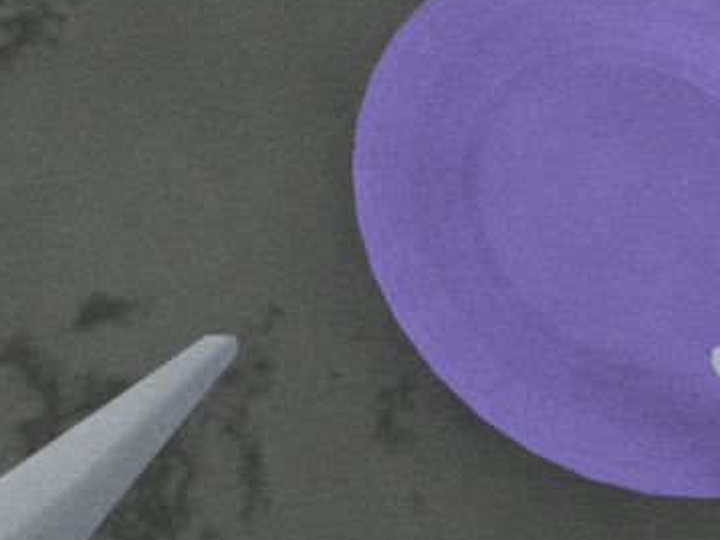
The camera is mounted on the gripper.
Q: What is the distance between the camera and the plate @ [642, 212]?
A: Approximately 273 mm
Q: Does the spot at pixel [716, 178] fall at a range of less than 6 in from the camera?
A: Nope
